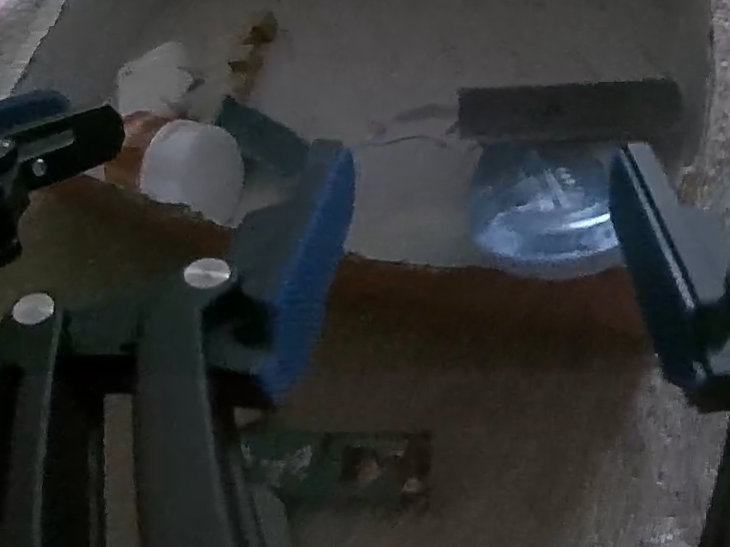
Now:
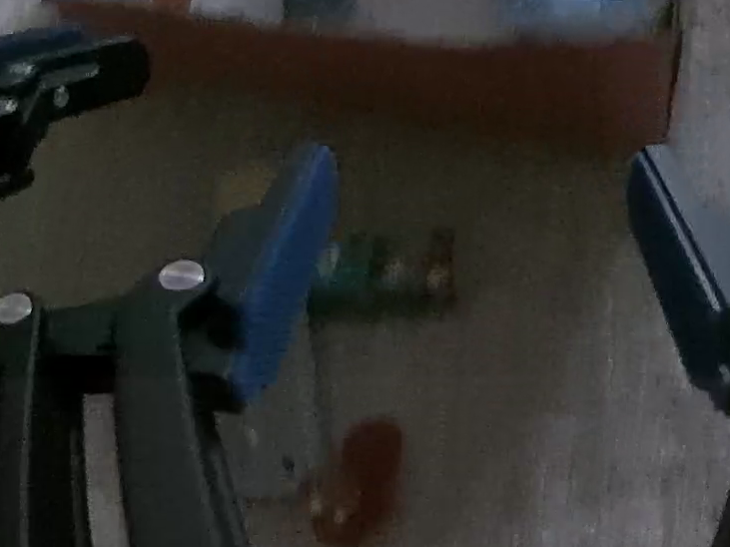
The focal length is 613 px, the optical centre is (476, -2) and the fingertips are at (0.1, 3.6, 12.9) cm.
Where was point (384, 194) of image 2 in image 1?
[357, 392]
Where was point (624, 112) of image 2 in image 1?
[610, 316]
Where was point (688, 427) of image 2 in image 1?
out of view
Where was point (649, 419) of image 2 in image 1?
out of view
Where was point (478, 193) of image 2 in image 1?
[455, 392]
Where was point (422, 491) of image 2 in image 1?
out of view
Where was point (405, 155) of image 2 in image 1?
[377, 346]
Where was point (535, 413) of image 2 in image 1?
out of view
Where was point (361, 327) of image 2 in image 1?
[340, 520]
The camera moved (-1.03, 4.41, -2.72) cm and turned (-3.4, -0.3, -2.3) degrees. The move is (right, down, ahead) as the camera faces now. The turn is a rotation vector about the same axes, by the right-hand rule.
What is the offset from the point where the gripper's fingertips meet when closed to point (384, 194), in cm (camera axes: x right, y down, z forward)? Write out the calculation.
Same point in image 1: (357, 392)
Lens distortion: too large to triangulate
Depth ≈ 19.4 cm
Right of the camera ≈ -3.0 cm
Down from the camera ≈ 6.5 cm
From the fingertips = (right, down, depth) - fingertips = (-3.0, 6.5, 19.4) - (0.1, 3.6, 12.9) = (-3.1, 2.9, 6.5) cm
Between the fingers? no
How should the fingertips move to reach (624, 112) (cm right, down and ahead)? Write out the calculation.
Same point in image 1: (610, 316)
Lens distortion: too large to triangulate
Depth ≈ 17.8 cm
Right of the camera ≈ 4.5 cm
Down from the camera ≈ 3.4 cm
From the fingertips = (right, down, depth) - fingertips = (4.5, 3.4, 17.8) - (0.1, 3.6, 12.9) = (4.4, -0.2, 4.9) cm
Between the fingers? no
